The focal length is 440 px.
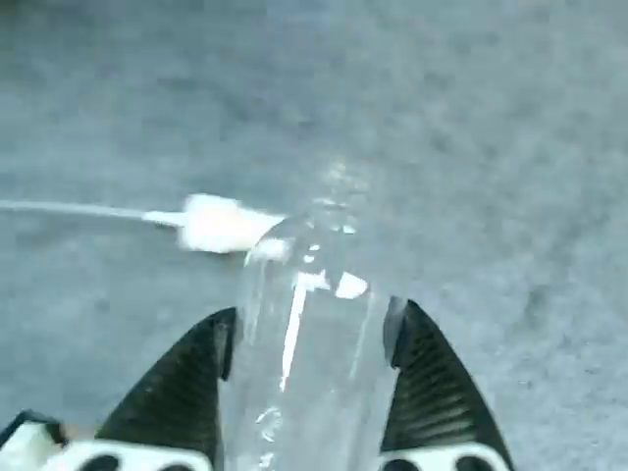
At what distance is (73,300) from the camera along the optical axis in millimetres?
202

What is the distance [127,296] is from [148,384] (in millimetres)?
126

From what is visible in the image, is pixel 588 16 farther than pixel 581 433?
No

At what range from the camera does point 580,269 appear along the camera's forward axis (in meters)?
0.20

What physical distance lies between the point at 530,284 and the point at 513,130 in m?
0.07

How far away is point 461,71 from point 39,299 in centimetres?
20.6

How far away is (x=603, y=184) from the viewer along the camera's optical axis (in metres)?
0.18

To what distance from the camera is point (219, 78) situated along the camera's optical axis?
169 millimetres

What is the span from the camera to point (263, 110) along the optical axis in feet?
0.57

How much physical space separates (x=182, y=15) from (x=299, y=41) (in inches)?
1.71

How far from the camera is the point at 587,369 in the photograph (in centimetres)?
21.8

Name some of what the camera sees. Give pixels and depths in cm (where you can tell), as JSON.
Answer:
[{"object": "clear bottle", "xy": [307, 270]}, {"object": "grey desk", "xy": [471, 118], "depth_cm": 17.5}]

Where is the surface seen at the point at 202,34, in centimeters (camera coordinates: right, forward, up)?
(-4.5, 16.4, 7.4)

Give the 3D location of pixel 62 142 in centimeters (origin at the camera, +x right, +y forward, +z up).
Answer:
(-10.5, 17.7, 3.7)

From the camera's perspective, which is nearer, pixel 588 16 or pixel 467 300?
pixel 588 16

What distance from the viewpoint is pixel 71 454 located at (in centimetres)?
7.1

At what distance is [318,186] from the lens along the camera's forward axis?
18.4cm

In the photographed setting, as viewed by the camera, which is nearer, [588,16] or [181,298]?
[588,16]
